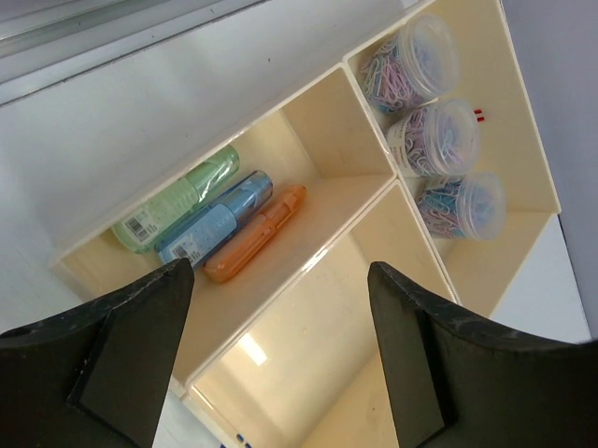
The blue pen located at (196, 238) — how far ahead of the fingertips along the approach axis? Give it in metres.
0.046

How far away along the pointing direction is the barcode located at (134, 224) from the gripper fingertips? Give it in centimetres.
4.1

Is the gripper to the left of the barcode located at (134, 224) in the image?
No.

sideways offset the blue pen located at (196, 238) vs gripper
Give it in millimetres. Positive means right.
-50

